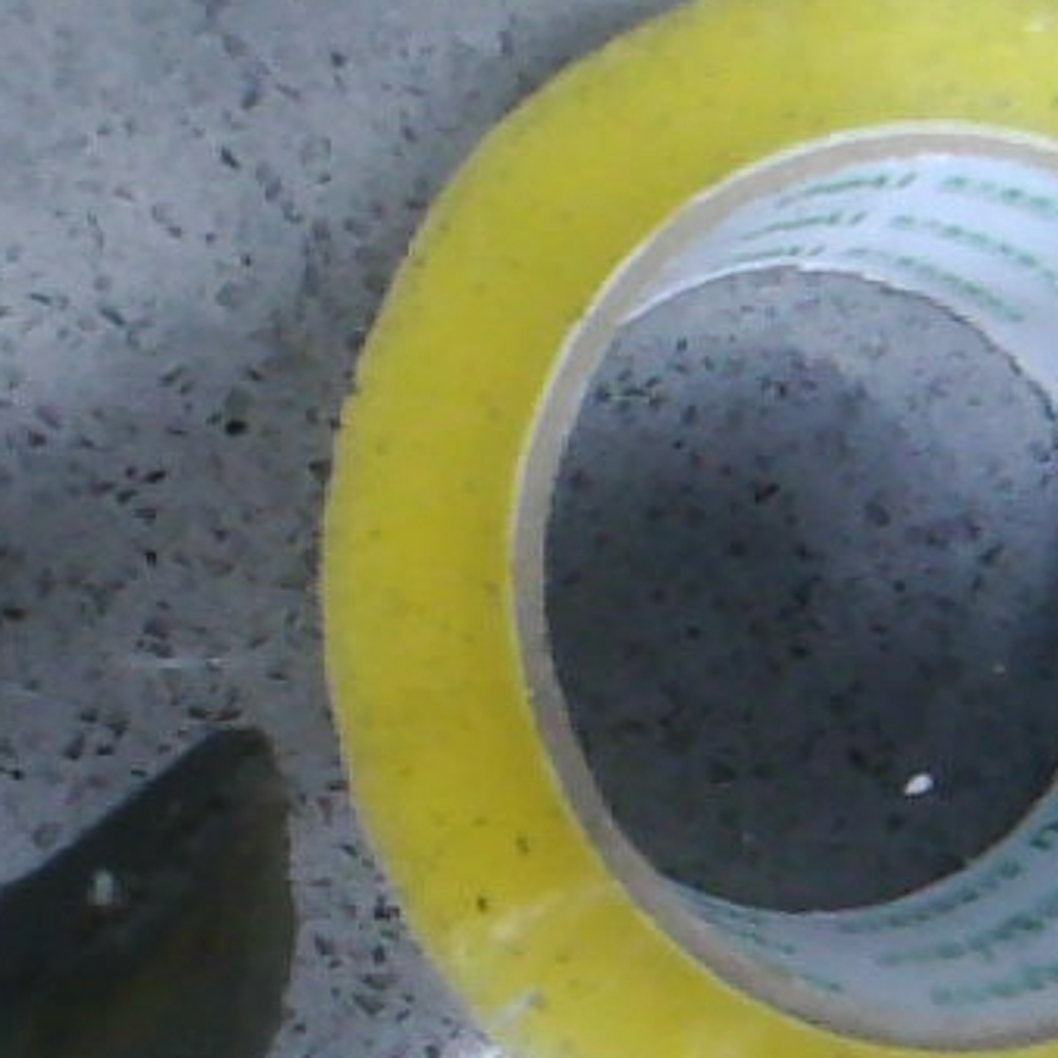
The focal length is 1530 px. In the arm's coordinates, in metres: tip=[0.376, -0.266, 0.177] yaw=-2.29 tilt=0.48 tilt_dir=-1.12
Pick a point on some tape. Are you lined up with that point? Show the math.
Tape: pixel (1003, 148)
Where the gripper would land: (654, 885)
Gap right in the picture ~ 0.031 m
Gap up in the picture ~ 0.065 m
Picture right, in the arm's axes = (cos(yaw), sin(yaw)) = (cos(-2.29), sin(-2.29)) = (-0.659, -0.752)
Picture up, in the arm's axes = (-sin(yaw), cos(yaw)) = (0.752, -0.659)
Move = gap right * picture right + gap up * picture up = 0.031 * (-0.659, -0.752) + 0.065 * (0.752, -0.659) = (0.028, -0.066) m
New position = tip + move = (0.376, -0.266) + (0.028, -0.066) = (0.404, -0.332) m
Length of the move = sqrt(0.028**2 + (-0.066)**2) = 0.072 m
Lined up (within 0.02 m)? 0.072 >= 0.02, so no
